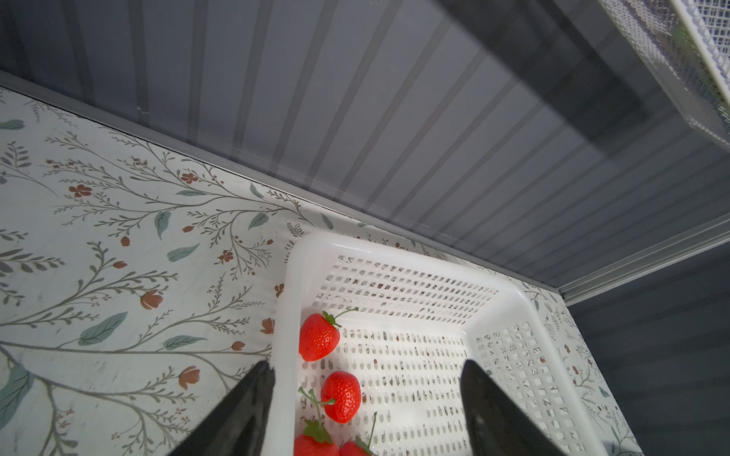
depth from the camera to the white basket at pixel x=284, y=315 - 18.1 cm.
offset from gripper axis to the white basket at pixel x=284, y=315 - Left by 5.6 cm, then down by 4.6 cm.
